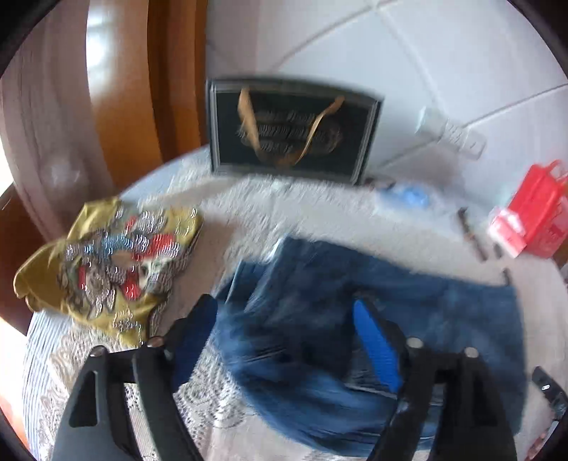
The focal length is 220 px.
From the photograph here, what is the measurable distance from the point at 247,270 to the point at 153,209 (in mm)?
188

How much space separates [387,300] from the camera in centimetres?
20.1

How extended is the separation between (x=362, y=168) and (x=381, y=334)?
34.0 cm

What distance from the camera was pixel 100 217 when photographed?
10.16 inches

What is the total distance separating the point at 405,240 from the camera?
0.30 metres

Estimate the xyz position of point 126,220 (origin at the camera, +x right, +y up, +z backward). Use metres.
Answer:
(-0.233, 0.018, -0.264)

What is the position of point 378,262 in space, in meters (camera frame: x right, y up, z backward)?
(0.102, -0.034, -0.220)

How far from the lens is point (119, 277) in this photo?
7.57 inches

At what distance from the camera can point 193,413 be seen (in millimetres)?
127

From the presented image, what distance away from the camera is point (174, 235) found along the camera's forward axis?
0.818ft

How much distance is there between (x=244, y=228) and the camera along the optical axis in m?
0.29

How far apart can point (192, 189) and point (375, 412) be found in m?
0.39

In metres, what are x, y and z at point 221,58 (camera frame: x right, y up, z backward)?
(-0.175, 0.490, -0.460)

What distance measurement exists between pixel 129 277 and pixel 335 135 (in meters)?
0.35

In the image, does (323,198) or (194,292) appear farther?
(323,198)

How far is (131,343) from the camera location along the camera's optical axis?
154 mm

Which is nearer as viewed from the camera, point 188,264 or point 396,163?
point 188,264

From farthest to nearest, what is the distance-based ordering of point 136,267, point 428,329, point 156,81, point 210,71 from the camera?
point 210,71 > point 156,81 > point 136,267 > point 428,329

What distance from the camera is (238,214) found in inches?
12.25

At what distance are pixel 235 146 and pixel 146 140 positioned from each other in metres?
0.39

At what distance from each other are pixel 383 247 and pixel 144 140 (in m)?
0.66

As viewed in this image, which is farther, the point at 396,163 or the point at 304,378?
the point at 396,163

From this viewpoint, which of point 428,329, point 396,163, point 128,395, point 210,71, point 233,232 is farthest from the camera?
point 396,163
